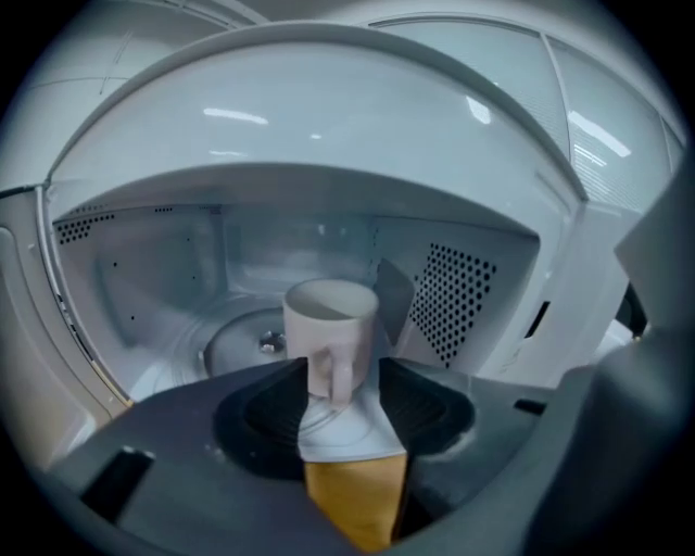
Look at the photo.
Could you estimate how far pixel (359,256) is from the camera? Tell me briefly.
About 0.310 m from the camera.

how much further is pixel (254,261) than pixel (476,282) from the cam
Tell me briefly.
0.227 m farther.

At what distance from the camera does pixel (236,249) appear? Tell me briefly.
Looks like 0.281 m.

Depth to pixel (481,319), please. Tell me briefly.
0.063 m from the camera.

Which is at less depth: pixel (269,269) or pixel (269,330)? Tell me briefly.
pixel (269,330)

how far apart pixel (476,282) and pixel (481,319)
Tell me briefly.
Approximately 0.019 m.

